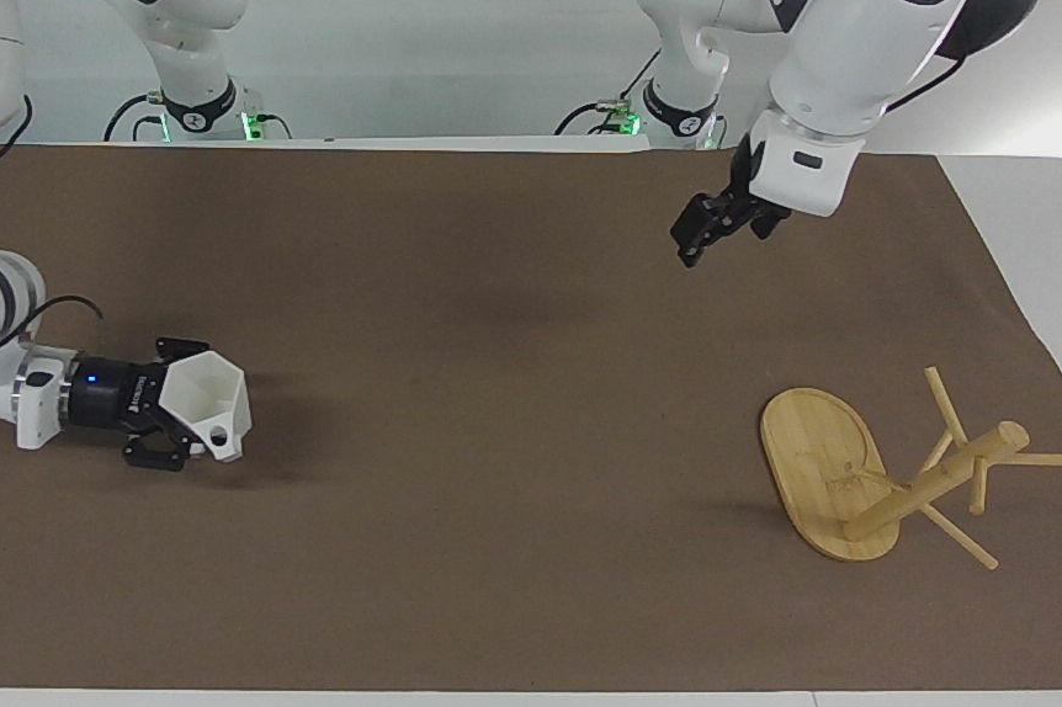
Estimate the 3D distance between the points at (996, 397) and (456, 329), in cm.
71.6
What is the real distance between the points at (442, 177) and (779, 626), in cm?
76.0
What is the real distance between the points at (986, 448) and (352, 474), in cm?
64.0
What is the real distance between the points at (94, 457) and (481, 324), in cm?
51.9
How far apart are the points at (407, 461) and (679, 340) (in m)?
0.411
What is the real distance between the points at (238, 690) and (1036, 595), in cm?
88.6
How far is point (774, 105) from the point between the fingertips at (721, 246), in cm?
21.5
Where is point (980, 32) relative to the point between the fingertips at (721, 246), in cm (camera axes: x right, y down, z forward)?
11.0, -14.5, -21.4
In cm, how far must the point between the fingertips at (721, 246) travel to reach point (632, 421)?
28.7
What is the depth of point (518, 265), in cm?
110.9
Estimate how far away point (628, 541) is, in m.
0.877
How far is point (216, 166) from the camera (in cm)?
121.3
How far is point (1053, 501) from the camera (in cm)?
92.1
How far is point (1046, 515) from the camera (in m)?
0.909
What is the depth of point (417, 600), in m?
0.836
